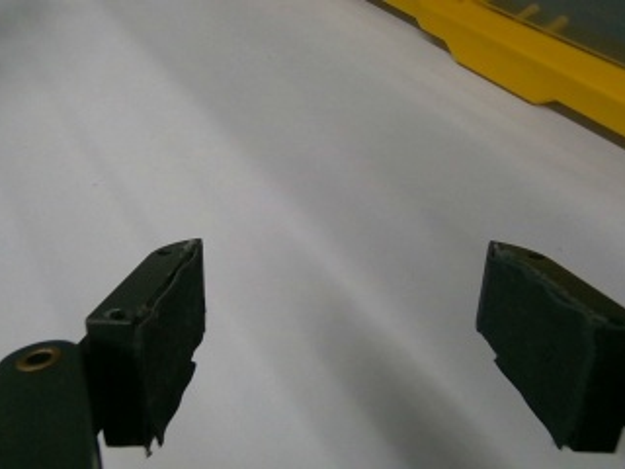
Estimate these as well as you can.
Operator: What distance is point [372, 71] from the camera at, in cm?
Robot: 22.9
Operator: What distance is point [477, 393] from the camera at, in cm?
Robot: 14.4
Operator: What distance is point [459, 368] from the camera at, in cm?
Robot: 14.9
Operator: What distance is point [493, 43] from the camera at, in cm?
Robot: 19.5
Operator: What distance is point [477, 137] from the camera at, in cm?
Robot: 19.4
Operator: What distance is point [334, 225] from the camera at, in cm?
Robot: 18.7
